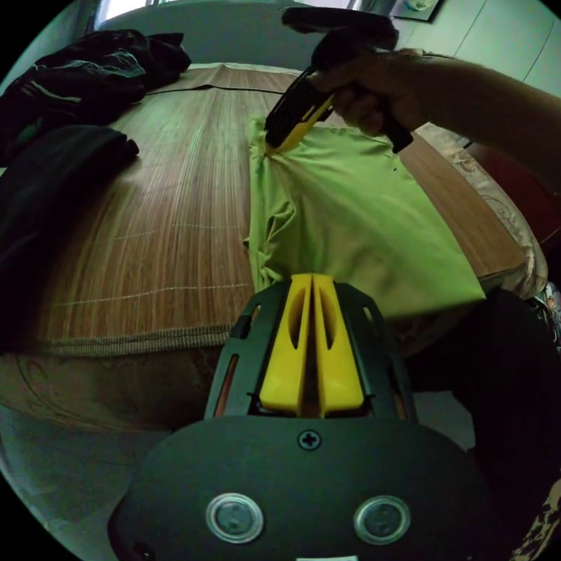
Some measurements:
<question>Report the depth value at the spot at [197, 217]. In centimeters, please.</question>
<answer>approximately 23.5 cm</answer>
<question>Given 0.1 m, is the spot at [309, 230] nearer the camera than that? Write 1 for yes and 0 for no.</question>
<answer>0</answer>
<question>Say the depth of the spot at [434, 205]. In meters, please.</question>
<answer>approximately 0.382 m</answer>
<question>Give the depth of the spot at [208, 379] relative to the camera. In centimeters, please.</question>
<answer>approximately 17.3 cm</answer>
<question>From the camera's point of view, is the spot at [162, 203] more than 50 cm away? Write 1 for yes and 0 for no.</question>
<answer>0</answer>
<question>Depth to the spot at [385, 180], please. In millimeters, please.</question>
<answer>approximately 353 mm</answer>
